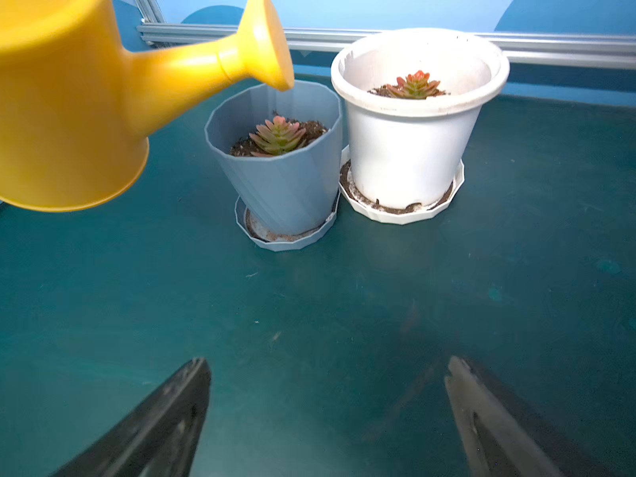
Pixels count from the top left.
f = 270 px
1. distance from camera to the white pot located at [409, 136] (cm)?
24.9 cm.
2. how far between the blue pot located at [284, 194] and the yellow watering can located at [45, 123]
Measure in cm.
17.3 cm.
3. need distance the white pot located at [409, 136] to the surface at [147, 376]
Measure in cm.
33.4 cm.
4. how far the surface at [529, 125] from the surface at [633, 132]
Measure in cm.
13.7 cm.
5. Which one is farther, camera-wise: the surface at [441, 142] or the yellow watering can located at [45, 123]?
The surface at [441, 142].
